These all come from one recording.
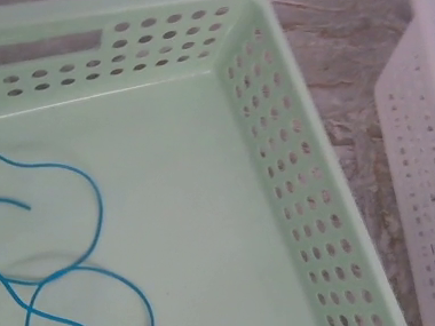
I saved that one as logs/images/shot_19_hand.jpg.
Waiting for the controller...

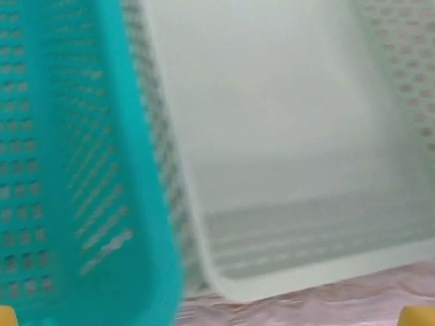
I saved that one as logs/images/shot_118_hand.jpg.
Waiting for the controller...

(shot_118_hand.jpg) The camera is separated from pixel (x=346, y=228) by 0.343 m.
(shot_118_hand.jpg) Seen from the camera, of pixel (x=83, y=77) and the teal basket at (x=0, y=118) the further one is the teal basket at (x=0, y=118).
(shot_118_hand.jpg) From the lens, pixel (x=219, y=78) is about 0.363 m away.
